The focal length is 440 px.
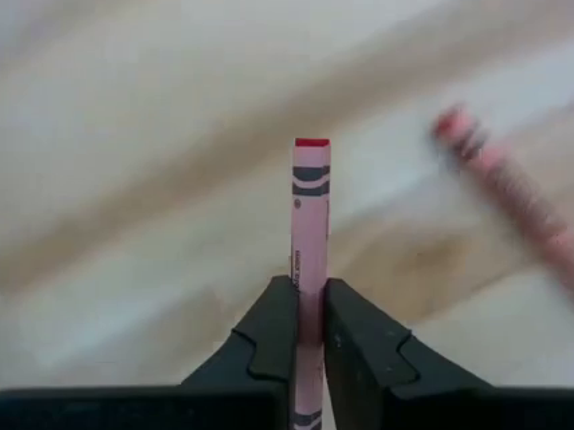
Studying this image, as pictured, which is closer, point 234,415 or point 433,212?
point 234,415

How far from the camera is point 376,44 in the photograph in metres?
0.133

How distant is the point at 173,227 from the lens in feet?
0.460

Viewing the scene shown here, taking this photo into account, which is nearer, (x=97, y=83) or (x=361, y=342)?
(x=361, y=342)

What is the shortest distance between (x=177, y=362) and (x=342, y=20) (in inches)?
4.80

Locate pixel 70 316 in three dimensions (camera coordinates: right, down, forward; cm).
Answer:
(-7.4, 3.5, 14.4)

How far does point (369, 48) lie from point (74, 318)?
13.0cm

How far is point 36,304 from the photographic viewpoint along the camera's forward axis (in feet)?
0.473

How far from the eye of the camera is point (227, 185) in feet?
0.454

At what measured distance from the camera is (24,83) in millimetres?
137

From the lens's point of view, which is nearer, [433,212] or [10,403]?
[10,403]

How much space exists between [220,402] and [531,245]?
132 mm

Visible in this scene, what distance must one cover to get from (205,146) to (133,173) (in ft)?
0.083

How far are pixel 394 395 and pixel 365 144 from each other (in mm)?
92

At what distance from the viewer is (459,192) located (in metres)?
0.137

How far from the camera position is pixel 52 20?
13.5 centimetres

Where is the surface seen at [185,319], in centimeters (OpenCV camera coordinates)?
(-3.4, 3.5, 14.3)

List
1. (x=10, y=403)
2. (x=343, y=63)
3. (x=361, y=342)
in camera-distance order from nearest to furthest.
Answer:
1. (x=10, y=403)
2. (x=361, y=342)
3. (x=343, y=63)

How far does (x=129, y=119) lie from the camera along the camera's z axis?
0.450ft

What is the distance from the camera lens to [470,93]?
5.26 inches

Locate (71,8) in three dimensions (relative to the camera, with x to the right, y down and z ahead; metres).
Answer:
(-0.068, -0.065, 0.134)

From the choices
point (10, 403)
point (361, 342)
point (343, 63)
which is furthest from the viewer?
point (343, 63)

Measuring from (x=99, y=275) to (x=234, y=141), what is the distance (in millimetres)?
63
